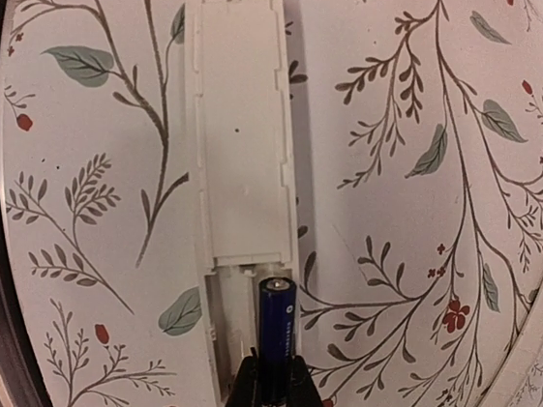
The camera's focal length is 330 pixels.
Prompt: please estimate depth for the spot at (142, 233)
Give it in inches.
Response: 4.3 in

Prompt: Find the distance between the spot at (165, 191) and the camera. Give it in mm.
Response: 108 mm

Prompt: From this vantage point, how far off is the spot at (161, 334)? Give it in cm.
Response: 11.1 cm

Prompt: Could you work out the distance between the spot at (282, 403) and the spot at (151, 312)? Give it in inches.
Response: 2.2 in

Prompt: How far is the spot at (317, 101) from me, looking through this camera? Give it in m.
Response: 0.111 m

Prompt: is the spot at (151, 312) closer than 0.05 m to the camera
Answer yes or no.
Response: no

